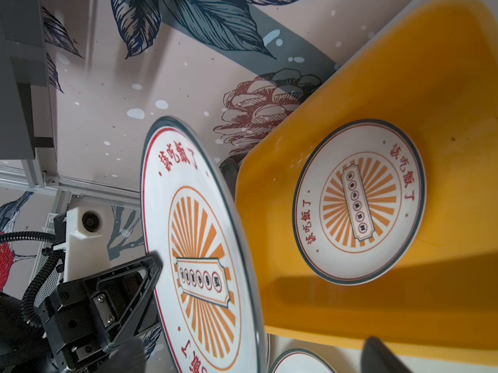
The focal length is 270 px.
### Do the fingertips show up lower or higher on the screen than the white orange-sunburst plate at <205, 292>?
Lower.

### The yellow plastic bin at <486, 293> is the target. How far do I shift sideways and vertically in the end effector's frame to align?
182 mm to the right; 65 mm down.

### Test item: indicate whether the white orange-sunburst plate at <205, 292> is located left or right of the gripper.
Left.

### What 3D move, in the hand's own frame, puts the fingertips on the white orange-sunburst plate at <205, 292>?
28 mm to the left; 38 mm down; 64 mm forward.

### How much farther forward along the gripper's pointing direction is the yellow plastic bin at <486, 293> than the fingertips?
88 mm.

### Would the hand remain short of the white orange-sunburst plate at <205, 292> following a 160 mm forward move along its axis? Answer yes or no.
No.

